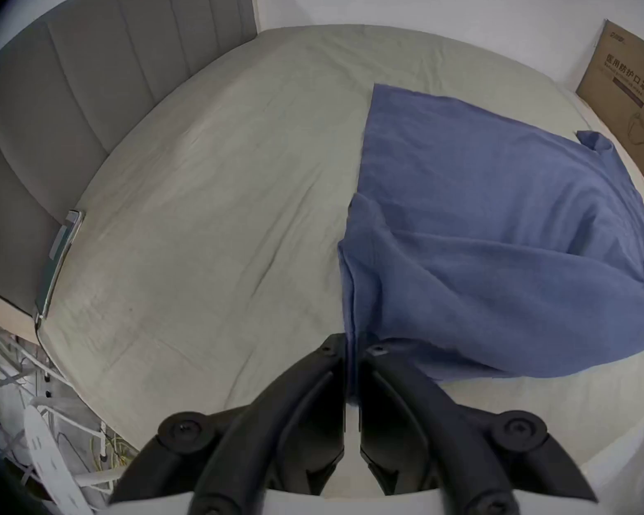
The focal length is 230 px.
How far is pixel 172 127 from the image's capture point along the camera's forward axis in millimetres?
292

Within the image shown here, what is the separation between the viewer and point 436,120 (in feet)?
0.80

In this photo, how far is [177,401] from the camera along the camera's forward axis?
13.4 centimetres

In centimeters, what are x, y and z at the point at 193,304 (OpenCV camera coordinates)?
(-10.1, 3.7, 16.6)

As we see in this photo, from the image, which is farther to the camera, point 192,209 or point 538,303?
point 192,209

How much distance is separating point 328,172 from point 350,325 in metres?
0.14

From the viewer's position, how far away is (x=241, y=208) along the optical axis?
20.1 centimetres

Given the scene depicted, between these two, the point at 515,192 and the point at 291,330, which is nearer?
the point at 291,330

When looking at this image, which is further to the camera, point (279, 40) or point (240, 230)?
point (279, 40)

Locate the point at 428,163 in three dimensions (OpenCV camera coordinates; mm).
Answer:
(107, -96, 210)

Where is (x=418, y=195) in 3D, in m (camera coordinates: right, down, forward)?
(0.086, -0.056, 0.193)

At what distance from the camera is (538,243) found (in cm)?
15.9

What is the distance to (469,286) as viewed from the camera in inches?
6.00

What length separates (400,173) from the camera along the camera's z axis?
20.5 cm

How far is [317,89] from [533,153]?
33.6 centimetres

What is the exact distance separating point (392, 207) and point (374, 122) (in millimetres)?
130

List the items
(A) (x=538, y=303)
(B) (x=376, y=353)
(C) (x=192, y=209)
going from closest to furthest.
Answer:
(B) (x=376, y=353), (A) (x=538, y=303), (C) (x=192, y=209)

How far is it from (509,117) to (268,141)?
38.4cm

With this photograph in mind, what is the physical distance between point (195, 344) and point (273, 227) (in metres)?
0.11

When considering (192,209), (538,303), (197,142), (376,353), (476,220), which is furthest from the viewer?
(197,142)

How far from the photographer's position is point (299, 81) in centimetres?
31.3

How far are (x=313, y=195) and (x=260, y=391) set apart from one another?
0.524 feet

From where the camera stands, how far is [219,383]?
0.14 metres
